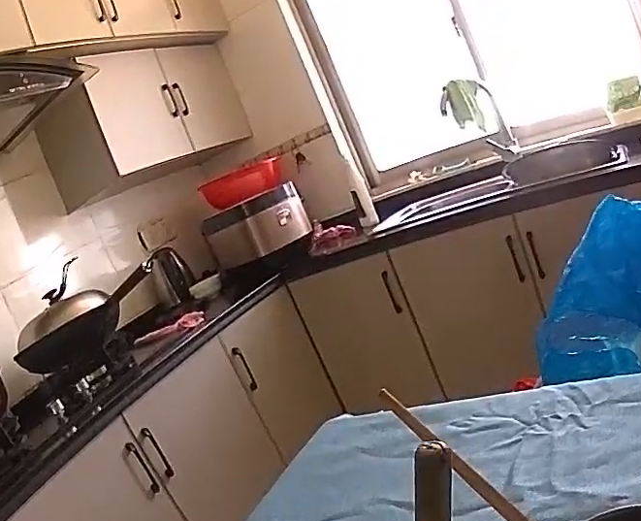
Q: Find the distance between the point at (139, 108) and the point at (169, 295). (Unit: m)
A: 0.65 m
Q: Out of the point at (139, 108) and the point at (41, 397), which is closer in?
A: the point at (41, 397)
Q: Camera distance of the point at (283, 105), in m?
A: 2.27 m
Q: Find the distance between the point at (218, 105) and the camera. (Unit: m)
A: 2.22 m
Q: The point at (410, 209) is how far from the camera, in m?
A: 1.97 m
